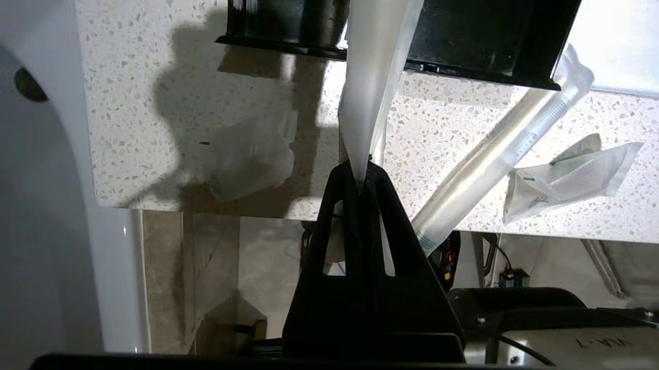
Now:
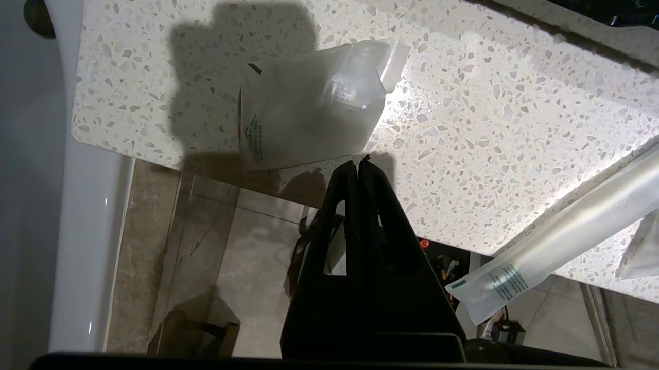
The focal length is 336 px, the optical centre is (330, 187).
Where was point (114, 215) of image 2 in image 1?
[133, 247]
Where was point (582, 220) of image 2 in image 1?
[458, 191]
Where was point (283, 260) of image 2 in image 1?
[293, 254]
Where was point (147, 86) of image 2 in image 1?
[140, 161]
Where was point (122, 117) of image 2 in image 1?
[128, 185]
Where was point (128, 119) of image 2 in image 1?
[132, 185]
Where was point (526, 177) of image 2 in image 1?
[416, 167]
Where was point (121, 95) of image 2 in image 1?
[123, 170]
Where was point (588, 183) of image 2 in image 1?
[462, 162]
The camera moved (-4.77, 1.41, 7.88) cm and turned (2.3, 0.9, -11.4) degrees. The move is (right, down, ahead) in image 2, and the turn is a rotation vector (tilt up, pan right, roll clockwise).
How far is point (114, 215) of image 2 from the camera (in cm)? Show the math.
In image 1: (133, 247)
Lens distortion: small
Corrected for the turn = (133, 247) rotated by (-2.3, -0.9, 11.4) degrees = (115, 220)
Disparity in y = 220 - 215 = 5 px, too small to triangulate
Depth ≈ 44.5 cm
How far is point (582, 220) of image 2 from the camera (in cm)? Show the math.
In image 1: (458, 191)
Lens distortion: small
Corrected for the turn = (458, 191) rotated by (-2.3, -0.9, 11.4) degrees = (448, 229)
Disparity in x = 448 - 582 = -134 px
Pixels from centre = 448 - 330 = 118 px
Depth = (focal length * move right - pixels from centre * move ahead) / disparity = (336 * (-4.77) - 118 * 7.88) / (-134) = (-1602.72 - 929.84) / (-134) = -2532.56 / (-134) = 18.9 cm
